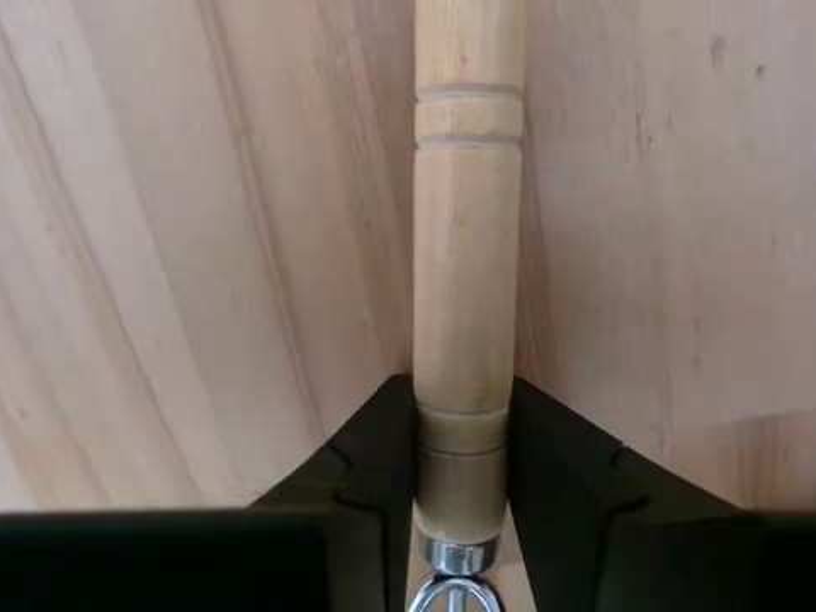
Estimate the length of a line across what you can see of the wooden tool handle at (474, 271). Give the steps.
True size ~ 1.6 cm
Edges: (415, 270), (515, 272)
Size in pixels = sqrt((515 - 415)**2 + (272 - 270)**2) = 100 px
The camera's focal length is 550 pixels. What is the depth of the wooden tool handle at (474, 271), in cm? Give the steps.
Depth = focal length * true size / size in pixels = 550 * 1.6 / 100 = 8.8 cm
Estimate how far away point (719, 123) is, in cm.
9.5
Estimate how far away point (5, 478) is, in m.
0.117
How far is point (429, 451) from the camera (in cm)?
9.3
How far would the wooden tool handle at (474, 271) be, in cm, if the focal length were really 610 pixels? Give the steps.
Depth = focal length * true size / size in pixels = 610 * 1.6 / 100 = 9.8 cm
